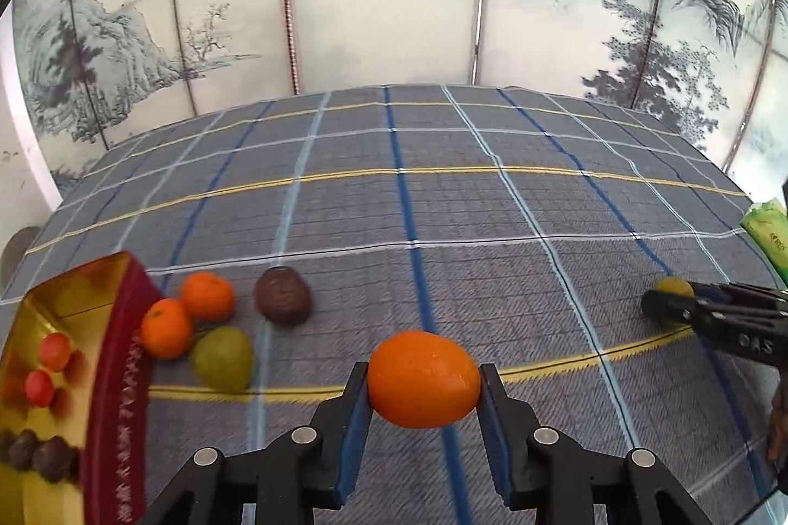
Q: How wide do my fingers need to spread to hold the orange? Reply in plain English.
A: The orange is approximately 3.7 centimeters in width.
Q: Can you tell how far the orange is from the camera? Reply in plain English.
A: In camera coordinates, the orange has a depth of 10.0 centimeters.
